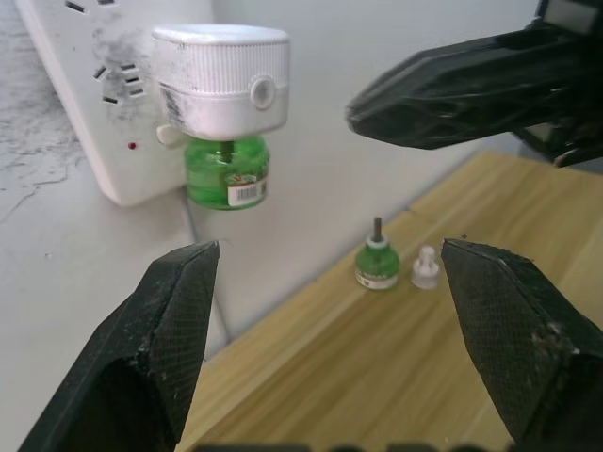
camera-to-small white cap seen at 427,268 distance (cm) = 36.7
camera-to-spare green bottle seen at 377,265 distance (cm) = 36.9
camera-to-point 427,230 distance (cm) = 43.7
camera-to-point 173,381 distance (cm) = 6.8
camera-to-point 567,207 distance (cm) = 44.3
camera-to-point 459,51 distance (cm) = 11.5
